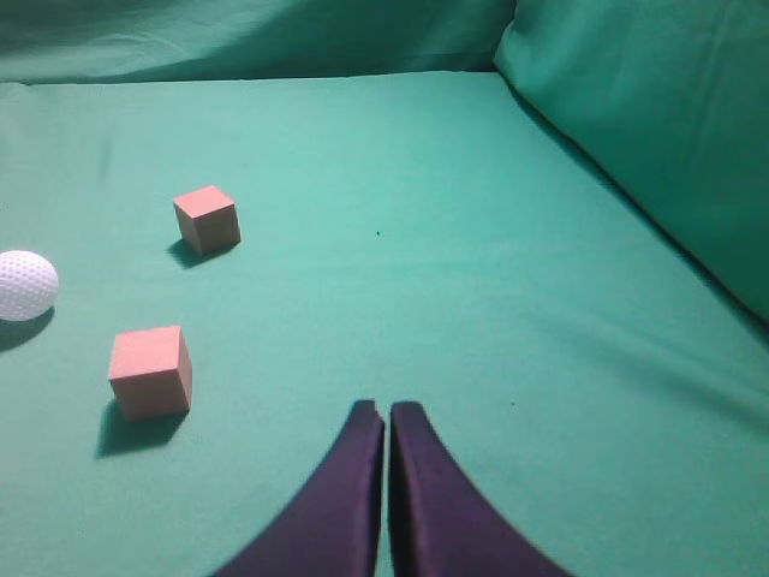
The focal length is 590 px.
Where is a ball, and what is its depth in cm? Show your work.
Position in the image: (24, 285)
Edge pixels: (30, 251), (30, 320)
Span in pixels = 320 - 251 = 69 px
Physical span ≈ 3.9 cm
Depth = focal length × physical span / span in pixels = 590 × 3.9 / 69 = 33.3 cm
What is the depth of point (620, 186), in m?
0.464
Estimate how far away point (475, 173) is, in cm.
49.1
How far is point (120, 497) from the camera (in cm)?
25.6
